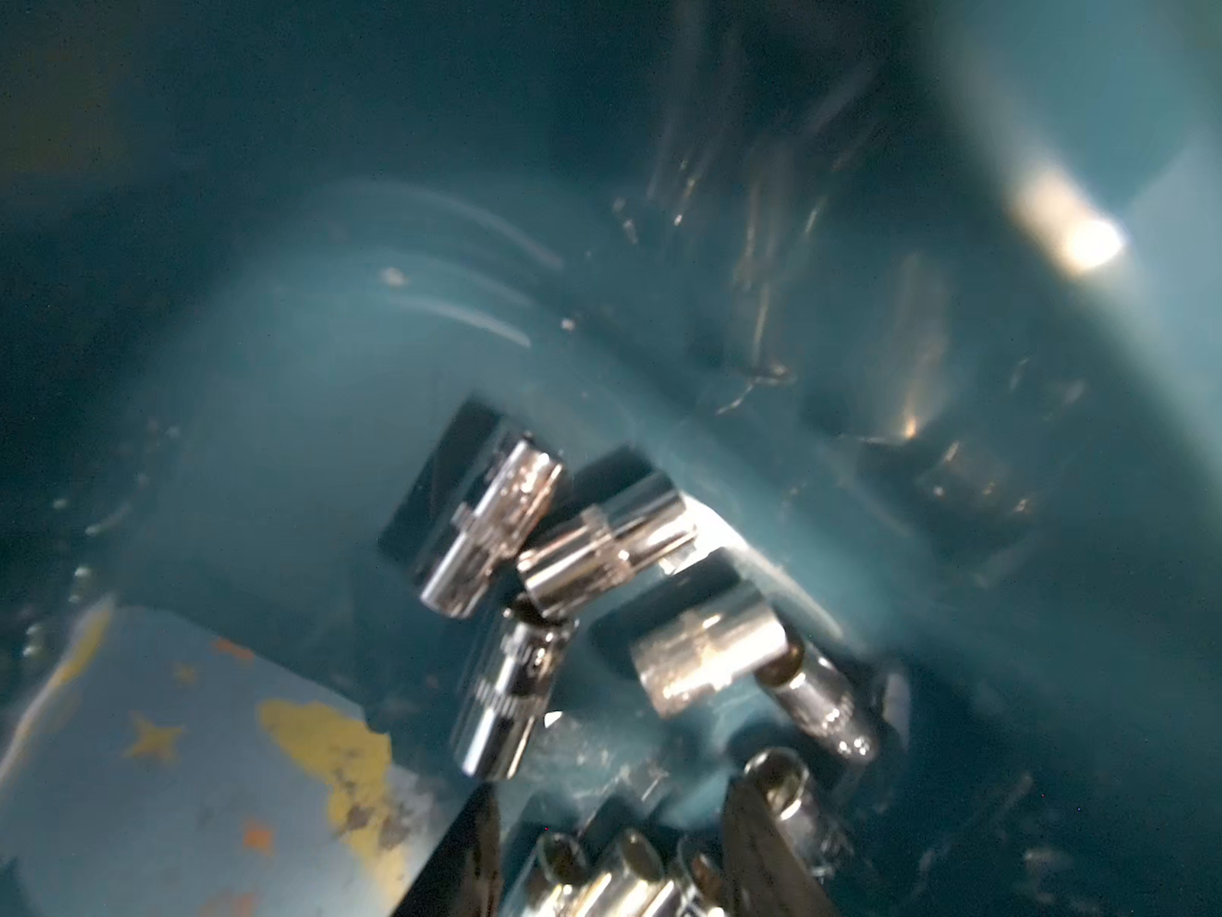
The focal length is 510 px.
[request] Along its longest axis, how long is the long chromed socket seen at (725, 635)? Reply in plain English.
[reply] Estimated 2.6 cm.
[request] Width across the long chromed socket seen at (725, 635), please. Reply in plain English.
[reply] About 1.4 cm across.
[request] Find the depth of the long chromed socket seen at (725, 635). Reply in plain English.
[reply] I'd say 8.8 cm.
